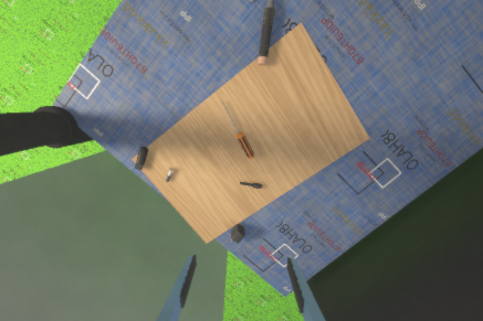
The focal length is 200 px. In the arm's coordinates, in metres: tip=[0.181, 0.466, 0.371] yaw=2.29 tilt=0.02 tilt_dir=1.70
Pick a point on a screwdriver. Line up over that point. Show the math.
Screwdriver: pixel (242, 139)
Going straight down, the gripper lands at: (239, 159)
Gap right in the picture ≈ 0.007 m
Gap up in the picture ≈ 0.047 m
Picture right, in the arm's axes = (cos(yaw), sin(yaw)) = (cos(2.29), sin(2.29)) = (-0.659, 0.752)
Picture up, in the arm's axes = (-sin(yaw), cos(yaw)) = (-0.752, -0.659)
Move = gap right · picture right + gap up · picture up = 0.007 · (-0.659, 0.752) + 0.047 · (-0.752, -0.659) = (-0.040, -0.026) m
New position = tip + move = (0.181, 0.466) + (-0.040, -0.026) = (0.141, 0.440) m
Length of the move = √((-0.040)² + (-0.026)²) = 0.048 m
Lined up to begin with (within 0.02 m)? 0.048 ≥ 0.02, so no
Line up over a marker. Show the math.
Marker: pixel (266, 30)
Going straight down, the gripper lands at: (239, 159)
Gap right in the picture ≈ 0.052 m
Gap up in the picture ≈ 0.249 m
Picture right, in the arm's axes = (cos(yaw), sin(yaw)) = (cos(2.29), sin(2.29)) = (-0.659, 0.752)
Picture up, in the arm's axes = (-sin(yaw), cos(yaw)) = (-0.752, -0.659)
Move = gap right · picture right + gap up · picture up = 0.052 · (-0.659, 0.752) + 0.249 · (-0.752, -0.659) = (-0.222, -0.125) m
New position = tip + move = (0.181, 0.466) + (-0.222, -0.125) = (-0.041, 0.341) m
Length of the move = √((-0.222)² + (-0.125)²) = 0.255 m
Lined up to begin with (within 0.02 m)? 0.255 ≥ 0.02, so no
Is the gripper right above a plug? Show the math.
Plug: pixel (252, 184)
Going straight down, the gripper lands at: (239, 159)
Gap right in the picture ≈ 0.031 m
Gap up in the picture ≈ -0.057 m
Picture right, in the arm's axes = (cos(yaw), sin(yaw)) = (cos(2.29), sin(2.29)) = (-0.659, 0.752)
Picture up, in the arm's axes = (-sin(yaw), cos(yaw)) = (-0.752, -0.659)
Move = gap right · picture right + gap up · picture up = 0.031 · (-0.659, 0.752) + (-0.057) · (-0.752, -0.659) = (0.022, 0.061) m
New position = tip + move = (0.181, 0.466) + (0.022, 0.061) = (0.203, 0.527) m
Length of the move = √(0.022² + 0.061²) = 0.065 m
Lined up (within 0.02 m)? 0.065 ≥ 0.02, so no
